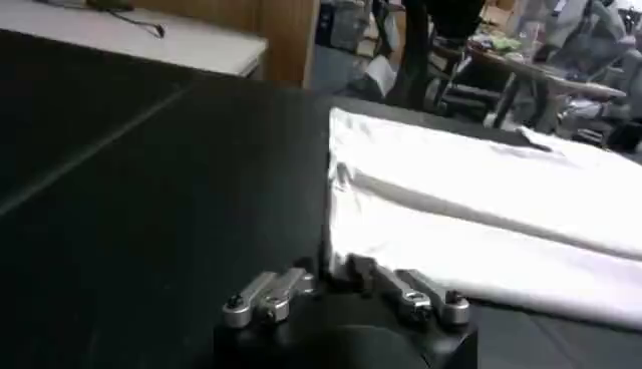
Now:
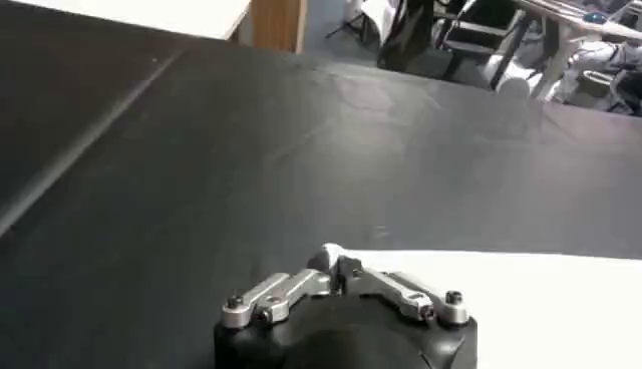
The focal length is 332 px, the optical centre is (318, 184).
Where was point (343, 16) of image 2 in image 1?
[348, 77]
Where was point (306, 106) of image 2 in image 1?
[308, 126]
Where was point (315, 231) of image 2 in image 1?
[312, 212]
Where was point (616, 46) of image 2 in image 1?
[602, 105]
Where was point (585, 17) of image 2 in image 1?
[567, 77]
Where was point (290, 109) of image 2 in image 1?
[294, 127]
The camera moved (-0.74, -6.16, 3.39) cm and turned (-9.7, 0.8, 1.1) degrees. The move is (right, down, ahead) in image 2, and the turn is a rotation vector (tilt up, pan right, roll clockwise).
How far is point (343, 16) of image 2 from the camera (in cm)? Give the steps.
Same point in image 1: (348, 77)
Lens distortion: small
With the camera's turn undone = (348, 77) rotated by (9.7, -0.8, -1.1) degrees = (343, 10)
Parallax in y = 10 - 16 = -6 px, too small to triangulate
Depth ≈ 382.6 cm
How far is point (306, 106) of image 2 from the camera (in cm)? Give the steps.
Same point in image 1: (308, 126)
Lens distortion: small
With the camera's turn undone = (308, 126) rotated by (9.7, -0.8, -1.1) degrees = (301, 66)
Parallax in y = 66 - 106 = -40 px
Pixels from centre = 66 - 184 = -118 px
Depth = (focal length * move down - pixels from centre * move ahead) / parallax = (332 * (-6.16) - (-118) * 3.39) / (-40) = (-2045.12 - (-400.02)) / (-40) = -1645.1 / (-40) = 41.1 cm
